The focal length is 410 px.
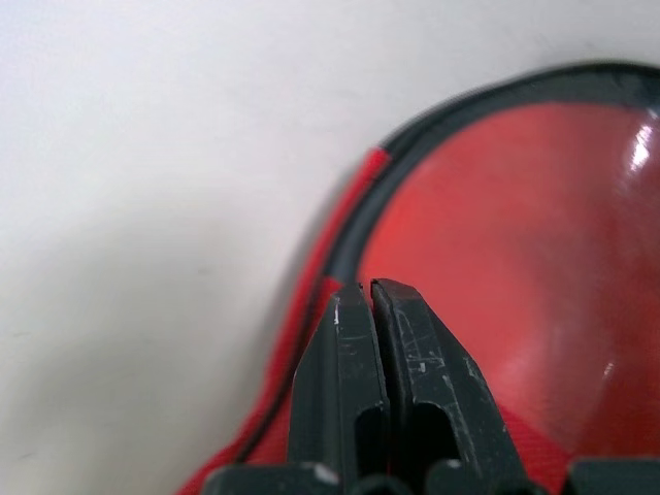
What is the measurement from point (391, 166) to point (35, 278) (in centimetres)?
11.5

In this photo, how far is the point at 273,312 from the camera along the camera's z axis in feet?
0.382

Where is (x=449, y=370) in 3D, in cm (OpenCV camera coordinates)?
(1.9, 1.9, 6.5)

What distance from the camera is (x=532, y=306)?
114mm

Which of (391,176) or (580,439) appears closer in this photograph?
(580,439)

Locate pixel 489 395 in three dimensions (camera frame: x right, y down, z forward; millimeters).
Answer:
(25, 22, 62)

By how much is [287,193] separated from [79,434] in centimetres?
9.0

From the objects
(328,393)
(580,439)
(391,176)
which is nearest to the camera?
(328,393)

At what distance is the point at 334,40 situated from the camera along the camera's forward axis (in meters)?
0.184

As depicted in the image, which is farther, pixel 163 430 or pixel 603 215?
pixel 603 215

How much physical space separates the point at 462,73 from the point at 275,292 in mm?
127

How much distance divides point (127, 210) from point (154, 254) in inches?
0.82

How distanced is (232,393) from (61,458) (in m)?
0.044

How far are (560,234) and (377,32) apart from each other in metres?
0.127

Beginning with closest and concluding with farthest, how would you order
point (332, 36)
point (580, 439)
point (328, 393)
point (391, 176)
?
point (328, 393), point (580, 439), point (391, 176), point (332, 36)

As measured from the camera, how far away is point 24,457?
9.9 centimetres

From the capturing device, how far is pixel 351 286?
8.8 centimetres

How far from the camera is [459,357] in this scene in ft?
0.222

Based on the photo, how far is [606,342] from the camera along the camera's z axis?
0.363ft

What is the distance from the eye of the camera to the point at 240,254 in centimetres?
12.7

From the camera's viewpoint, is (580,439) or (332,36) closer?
(580,439)

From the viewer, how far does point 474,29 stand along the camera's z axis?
19.1cm

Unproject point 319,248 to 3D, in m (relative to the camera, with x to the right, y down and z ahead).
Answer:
(-0.003, -0.002, 0.117)
